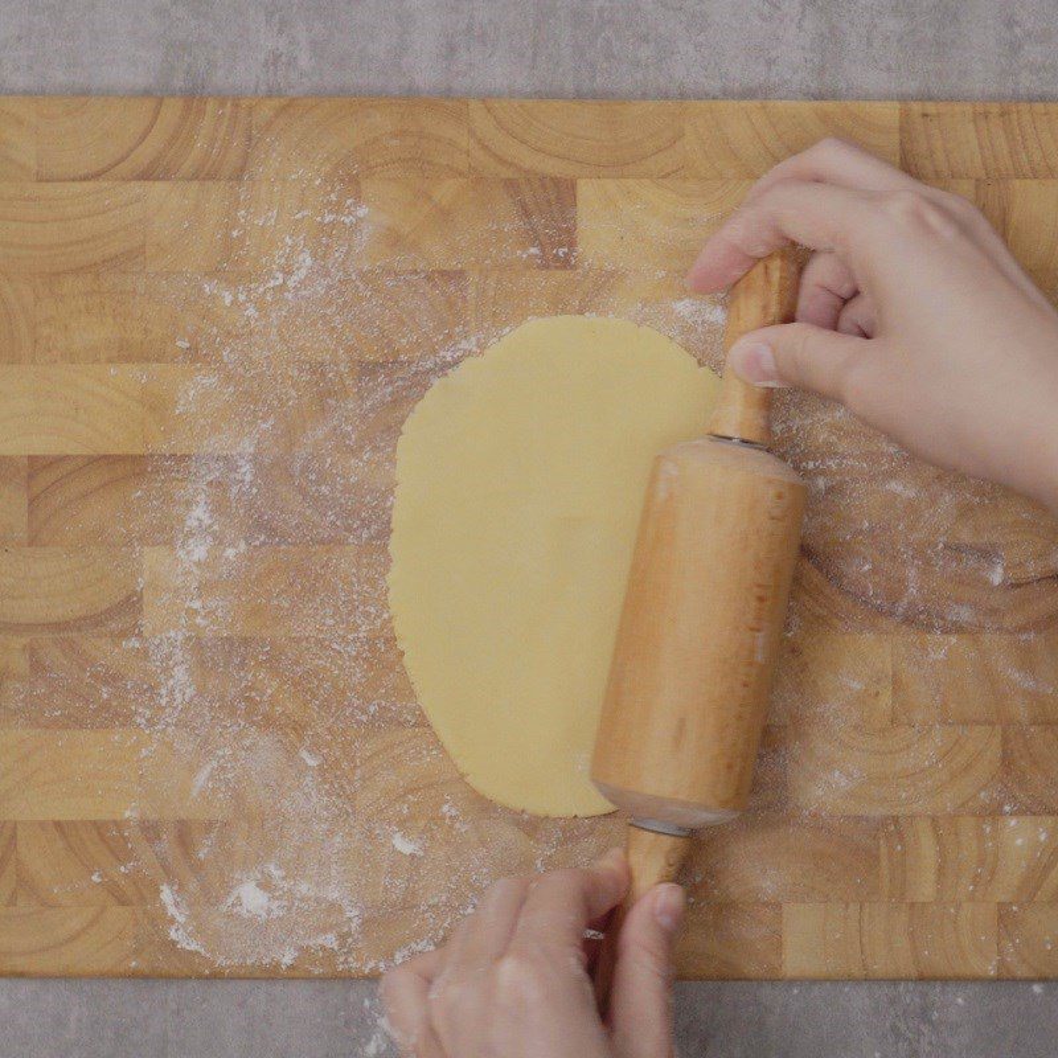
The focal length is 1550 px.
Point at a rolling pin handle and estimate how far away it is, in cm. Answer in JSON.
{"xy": [743, 318], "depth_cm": 65.2}
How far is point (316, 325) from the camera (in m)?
0.693
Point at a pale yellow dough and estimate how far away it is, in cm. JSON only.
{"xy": [532, 542], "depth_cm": 67.9}
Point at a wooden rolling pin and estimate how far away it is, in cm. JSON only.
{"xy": [702, 622], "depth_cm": 61.8}
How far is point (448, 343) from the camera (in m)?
0.693
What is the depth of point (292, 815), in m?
0.687
